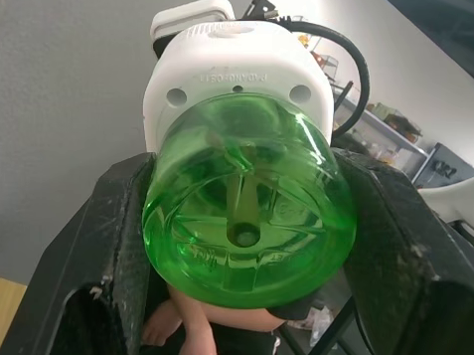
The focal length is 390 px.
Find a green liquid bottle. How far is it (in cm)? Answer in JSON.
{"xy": [249, 217], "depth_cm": 7.9}
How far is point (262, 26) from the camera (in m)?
0.12
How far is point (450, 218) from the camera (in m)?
0.31
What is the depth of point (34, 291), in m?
0.06
